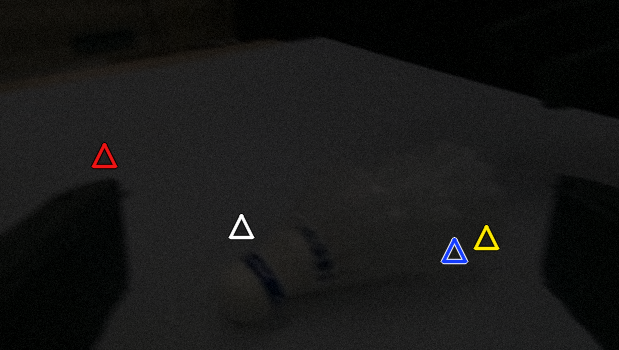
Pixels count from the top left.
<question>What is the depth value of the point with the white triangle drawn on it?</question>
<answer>about 260 mm</answer>
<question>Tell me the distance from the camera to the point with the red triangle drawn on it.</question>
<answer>about 320 mm</answer>
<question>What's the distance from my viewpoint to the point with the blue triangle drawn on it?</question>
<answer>about 209 mm</answer>
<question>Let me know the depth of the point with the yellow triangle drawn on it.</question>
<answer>about 223 mm</answer>
